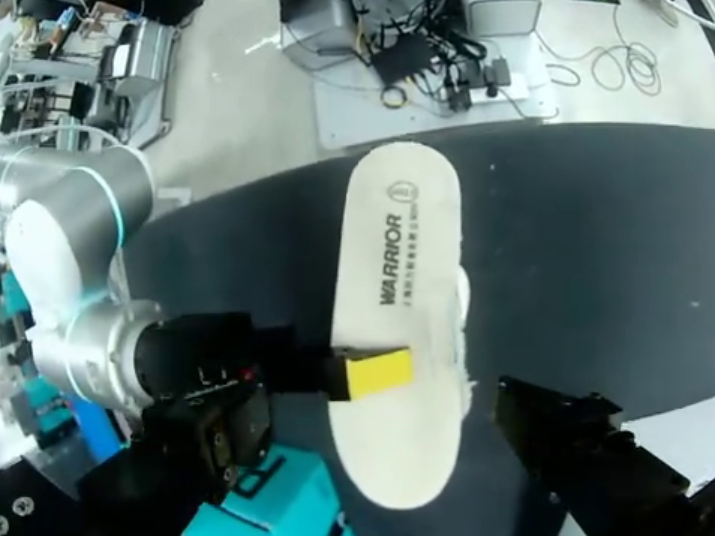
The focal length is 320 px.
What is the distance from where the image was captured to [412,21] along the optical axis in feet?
2.614

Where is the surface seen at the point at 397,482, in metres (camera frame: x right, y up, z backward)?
(0.025, -0.147, -0.180)

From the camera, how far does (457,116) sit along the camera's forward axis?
0.860 m

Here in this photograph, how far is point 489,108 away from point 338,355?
36.84 inches

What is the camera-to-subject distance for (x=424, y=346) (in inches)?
6.88

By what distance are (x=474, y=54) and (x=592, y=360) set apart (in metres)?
0.938

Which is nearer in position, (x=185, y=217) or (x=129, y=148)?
(x=129, y=148)

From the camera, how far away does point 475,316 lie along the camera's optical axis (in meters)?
0.310

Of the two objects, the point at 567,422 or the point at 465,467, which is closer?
the point at 567,422

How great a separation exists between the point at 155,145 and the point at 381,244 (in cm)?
191.2

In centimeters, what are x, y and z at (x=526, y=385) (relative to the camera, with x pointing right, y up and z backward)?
(5.6, -3.9, -8.9)

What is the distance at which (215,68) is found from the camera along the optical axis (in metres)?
1.263

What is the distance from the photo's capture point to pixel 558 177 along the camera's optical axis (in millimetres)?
257

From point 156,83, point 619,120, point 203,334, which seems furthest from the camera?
point 156,83

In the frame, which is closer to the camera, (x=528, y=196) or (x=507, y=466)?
(x=528, y=196)

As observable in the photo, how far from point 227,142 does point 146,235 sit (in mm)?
959

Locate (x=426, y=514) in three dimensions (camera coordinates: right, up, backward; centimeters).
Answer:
(9.9, -38.8, -37.9)

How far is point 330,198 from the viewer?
0.347 m

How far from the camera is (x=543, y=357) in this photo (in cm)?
28.9

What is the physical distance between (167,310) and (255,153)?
92.4 cm

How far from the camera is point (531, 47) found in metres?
0.726

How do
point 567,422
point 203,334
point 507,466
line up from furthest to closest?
1. point 507,466
2. point 203,334
3. point 567,422

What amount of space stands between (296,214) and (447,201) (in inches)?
9.21
